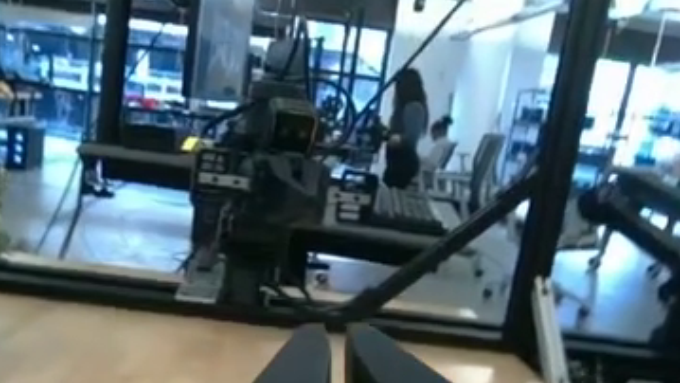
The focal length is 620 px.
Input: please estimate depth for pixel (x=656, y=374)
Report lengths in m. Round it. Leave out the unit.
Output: 0.80
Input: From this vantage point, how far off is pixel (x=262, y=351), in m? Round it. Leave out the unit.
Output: 0.67
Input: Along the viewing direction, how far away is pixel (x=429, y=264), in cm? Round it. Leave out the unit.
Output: 76
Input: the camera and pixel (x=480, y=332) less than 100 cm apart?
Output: Yes
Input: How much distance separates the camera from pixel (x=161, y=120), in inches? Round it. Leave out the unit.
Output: 46
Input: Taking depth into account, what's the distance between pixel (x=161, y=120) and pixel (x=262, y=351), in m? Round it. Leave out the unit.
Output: 0.65
